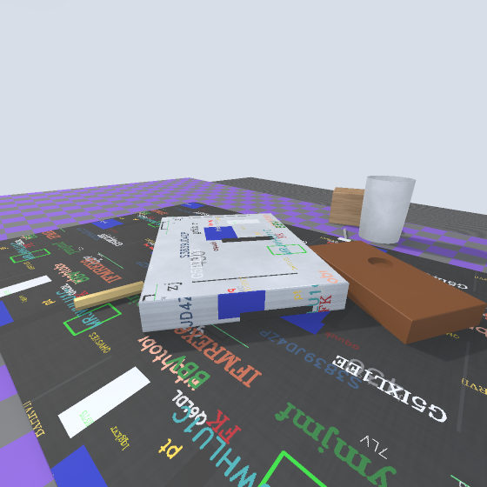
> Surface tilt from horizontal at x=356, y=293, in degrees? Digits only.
90
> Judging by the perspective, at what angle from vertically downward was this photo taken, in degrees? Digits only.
68
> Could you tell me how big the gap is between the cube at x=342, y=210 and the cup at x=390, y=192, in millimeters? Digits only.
16
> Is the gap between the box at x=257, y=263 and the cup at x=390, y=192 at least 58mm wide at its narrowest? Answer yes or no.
yes
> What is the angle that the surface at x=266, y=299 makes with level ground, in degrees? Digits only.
90
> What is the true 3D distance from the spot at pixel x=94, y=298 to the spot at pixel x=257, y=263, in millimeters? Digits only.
129
